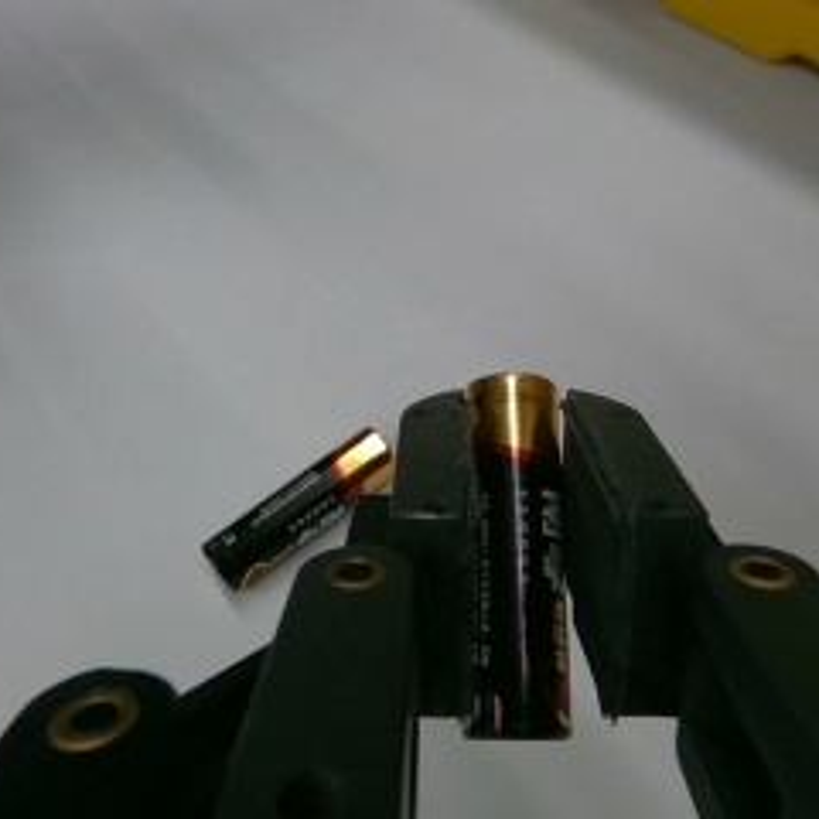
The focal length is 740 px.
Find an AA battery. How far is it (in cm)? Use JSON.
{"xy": [520, 626], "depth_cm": 8.7}
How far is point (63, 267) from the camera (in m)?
0.241
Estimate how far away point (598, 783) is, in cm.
14.8
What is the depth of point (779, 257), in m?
0.212
